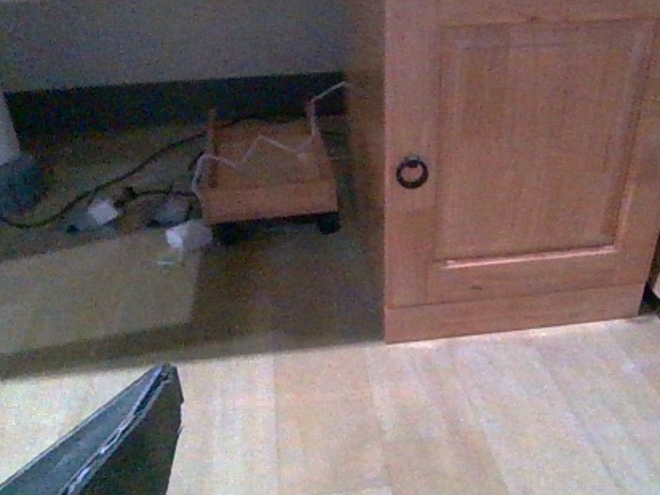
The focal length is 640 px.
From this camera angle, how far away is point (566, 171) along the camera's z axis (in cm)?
81.5

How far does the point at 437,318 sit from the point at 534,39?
1.309 ft

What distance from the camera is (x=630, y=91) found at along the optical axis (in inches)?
30.34

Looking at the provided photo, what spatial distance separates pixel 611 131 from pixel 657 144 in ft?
0.231

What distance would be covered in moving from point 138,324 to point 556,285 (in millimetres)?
658

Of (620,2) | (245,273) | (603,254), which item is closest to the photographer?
(620,2)

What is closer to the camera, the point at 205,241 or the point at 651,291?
the point at 651,291

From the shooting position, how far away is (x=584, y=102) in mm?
775

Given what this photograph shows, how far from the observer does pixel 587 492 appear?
2.330 ft

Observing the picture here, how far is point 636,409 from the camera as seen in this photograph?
815 mm

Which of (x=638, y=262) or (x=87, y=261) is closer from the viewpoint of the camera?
(x=638, y=262)

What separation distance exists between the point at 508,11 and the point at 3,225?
3.721 ft

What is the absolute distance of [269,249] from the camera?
1.226 metres

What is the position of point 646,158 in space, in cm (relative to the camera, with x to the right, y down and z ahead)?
(42.1, -11.8, 81.3)

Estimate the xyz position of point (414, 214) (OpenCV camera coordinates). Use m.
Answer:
(0.112, -0.043, 0.832)

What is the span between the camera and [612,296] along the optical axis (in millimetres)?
902

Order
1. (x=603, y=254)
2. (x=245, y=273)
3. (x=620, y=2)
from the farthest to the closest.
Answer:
(x=245, y=273) → (x=603, y=254) → (x=620, y=2)

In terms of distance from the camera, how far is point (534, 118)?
0.781 meters

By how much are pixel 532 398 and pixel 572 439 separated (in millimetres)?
82

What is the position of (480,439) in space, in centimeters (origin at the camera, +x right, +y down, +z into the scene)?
(19.0, 24.4, 79.2)

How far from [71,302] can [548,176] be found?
0.813m

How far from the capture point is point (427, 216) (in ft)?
2.736

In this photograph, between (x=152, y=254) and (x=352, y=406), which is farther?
(x=152, y=254)
